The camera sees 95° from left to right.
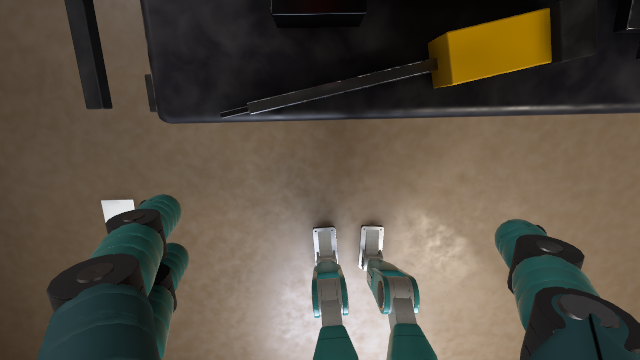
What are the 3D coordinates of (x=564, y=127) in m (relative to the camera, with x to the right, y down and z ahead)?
(0.975, -0.209, 1.167)

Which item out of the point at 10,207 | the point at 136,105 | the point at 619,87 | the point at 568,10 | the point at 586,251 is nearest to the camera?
the point at 568,10

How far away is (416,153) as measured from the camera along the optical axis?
118.3 cm

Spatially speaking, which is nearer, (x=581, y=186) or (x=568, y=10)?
(x=568, y=10)

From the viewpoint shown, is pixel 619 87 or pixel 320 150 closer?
pixel 619 87

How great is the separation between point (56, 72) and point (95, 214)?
56.2cm

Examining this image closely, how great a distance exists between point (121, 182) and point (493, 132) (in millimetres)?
1514

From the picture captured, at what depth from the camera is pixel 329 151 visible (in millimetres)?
1175

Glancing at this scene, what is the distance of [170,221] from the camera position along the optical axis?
0.367 feet

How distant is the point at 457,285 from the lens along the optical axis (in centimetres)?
132.9

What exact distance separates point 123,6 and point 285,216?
97.0 centimetres

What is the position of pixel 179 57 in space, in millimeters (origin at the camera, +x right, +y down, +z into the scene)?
(-164, -143, 342)

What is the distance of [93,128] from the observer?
1.140 metres

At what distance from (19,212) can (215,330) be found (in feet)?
3.152

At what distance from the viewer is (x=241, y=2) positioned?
0.329 meters

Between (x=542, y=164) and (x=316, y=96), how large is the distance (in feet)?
4.145

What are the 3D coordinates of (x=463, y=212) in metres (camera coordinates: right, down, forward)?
(0.611, 0.138, 1.246)

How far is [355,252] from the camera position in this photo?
1.282m

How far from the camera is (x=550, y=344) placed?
0.062m

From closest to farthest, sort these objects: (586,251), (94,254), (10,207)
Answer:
1. (94,254)
2. (10,207)
3. (586,251)

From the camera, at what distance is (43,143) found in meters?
1.151

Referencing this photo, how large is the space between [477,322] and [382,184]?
0.828 m

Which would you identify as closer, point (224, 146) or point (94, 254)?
point (94, 254)
